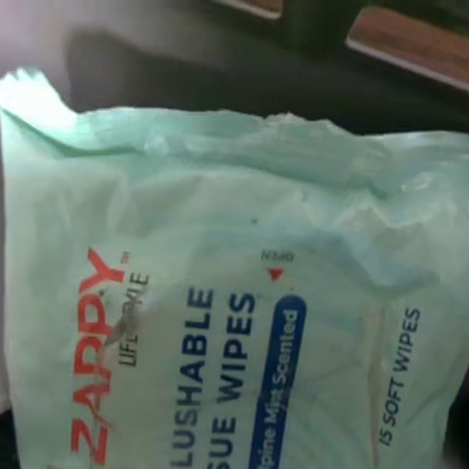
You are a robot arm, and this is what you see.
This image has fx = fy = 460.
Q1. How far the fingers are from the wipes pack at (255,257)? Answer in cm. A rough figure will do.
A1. Distance from the fingertips to the wipes pack at (255,257): 4cm.

